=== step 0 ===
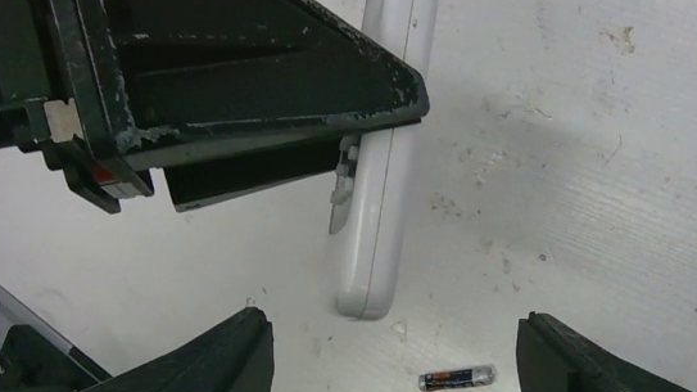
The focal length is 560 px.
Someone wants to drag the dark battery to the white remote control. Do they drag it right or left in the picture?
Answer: left
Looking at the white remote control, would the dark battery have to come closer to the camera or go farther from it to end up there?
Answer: closer
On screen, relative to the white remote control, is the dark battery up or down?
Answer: down
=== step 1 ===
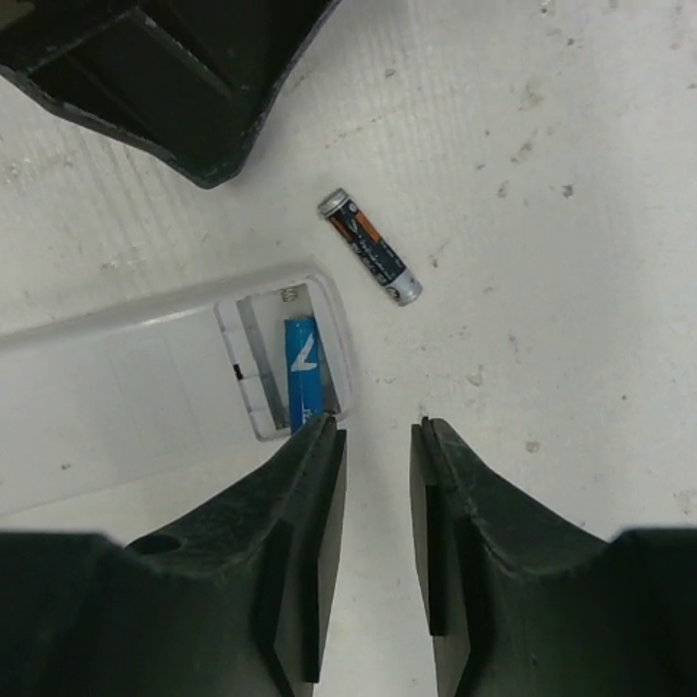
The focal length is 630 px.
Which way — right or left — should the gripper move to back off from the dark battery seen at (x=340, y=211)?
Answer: right
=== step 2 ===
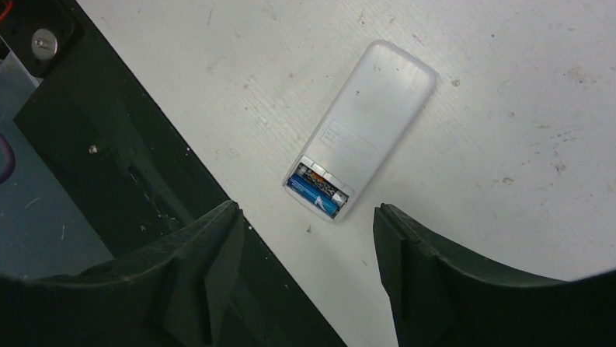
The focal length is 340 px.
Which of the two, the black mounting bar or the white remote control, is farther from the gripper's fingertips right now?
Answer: black mounting bar
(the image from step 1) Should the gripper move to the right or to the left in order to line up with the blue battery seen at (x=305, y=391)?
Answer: left
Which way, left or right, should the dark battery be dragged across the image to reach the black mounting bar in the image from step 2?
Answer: left
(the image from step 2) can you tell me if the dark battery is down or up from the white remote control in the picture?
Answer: down
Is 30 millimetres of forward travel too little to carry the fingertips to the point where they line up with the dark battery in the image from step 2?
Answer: yes
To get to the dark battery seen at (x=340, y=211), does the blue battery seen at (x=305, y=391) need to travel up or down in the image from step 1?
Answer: up
